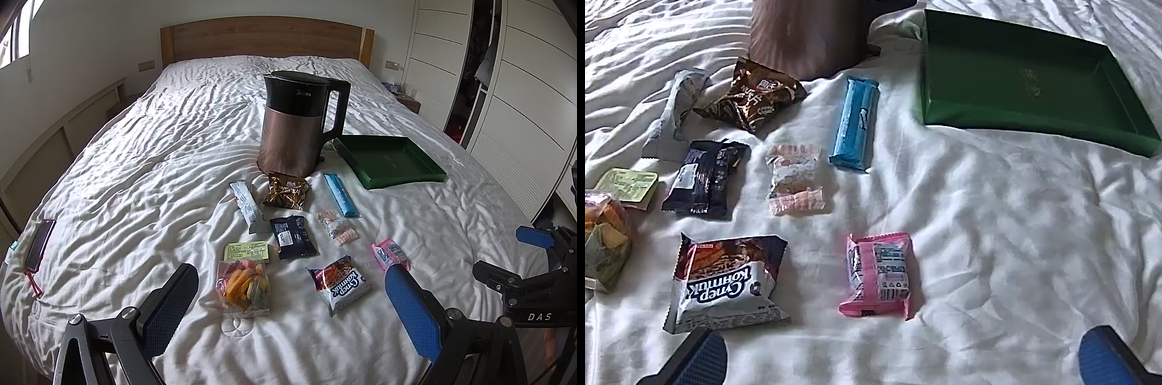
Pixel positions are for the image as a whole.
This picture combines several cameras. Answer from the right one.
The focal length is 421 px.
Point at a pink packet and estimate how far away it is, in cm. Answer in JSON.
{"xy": [879, 276], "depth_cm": 30.5}
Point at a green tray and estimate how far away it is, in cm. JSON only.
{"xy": [1026, 86], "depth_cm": 50.9}
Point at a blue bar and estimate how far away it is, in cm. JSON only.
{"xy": [855, 123], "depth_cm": 40.6}
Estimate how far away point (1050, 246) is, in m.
0.35
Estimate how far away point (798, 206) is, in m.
0.34
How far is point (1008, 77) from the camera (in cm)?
51.3
